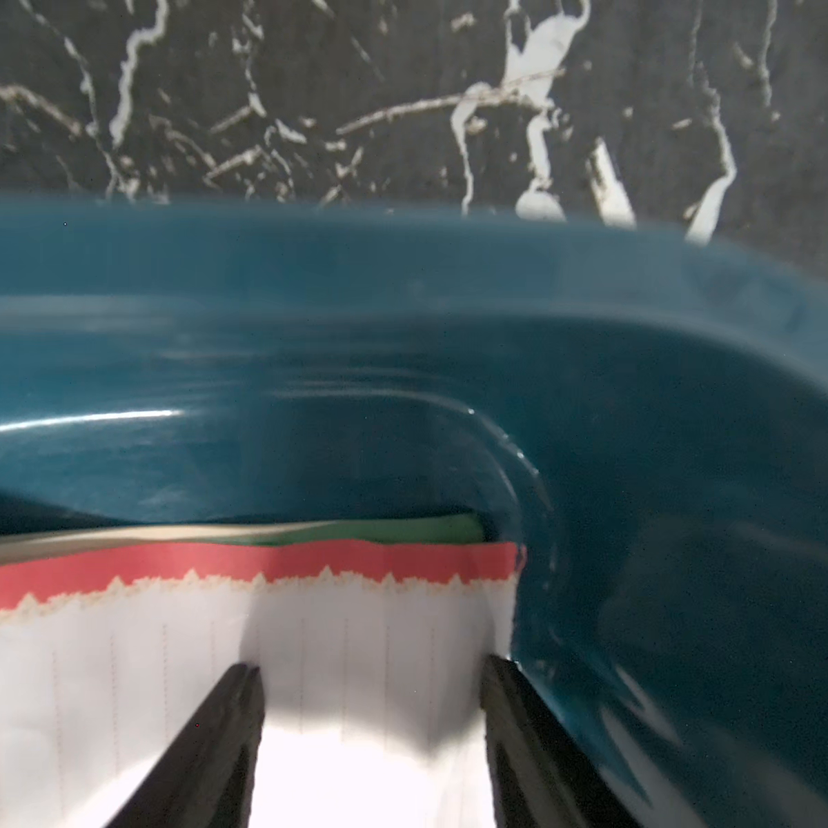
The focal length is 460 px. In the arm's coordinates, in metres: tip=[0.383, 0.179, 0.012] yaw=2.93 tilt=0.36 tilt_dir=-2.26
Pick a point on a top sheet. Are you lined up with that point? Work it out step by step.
Top sheet: at (91, 659)
Spot straight below the gripper: (377, 684)
Offset right in the picture ≈ -0.050 m
Offset up in the picture ≈ 0.016 m
Picture right, in the arm's axes = (cos(yaw), sin(yaw)) = (cos(2.93), sin(2.93)) = (-0.978, 0.210)
Picture up, in the arm's axes = (-sin(yaw), cos(yaw)) = (-0.210, -0.978)
Move = offset right × picture right + offset up × picture up = -0.050 × (-0.978, 0.210) + 0.016 × (-0.210, -0.978) = (0.046, -0.026) m
Target = tip + move = (0.383, 0.179) + (0.046, -0.026) = (0.429, 0.153) m
Distance to move = √(0.046² + (-0.026)²) = 0.053 m
Lined up (within 0.02 m)? 0.053 ≥ 0.02, so no
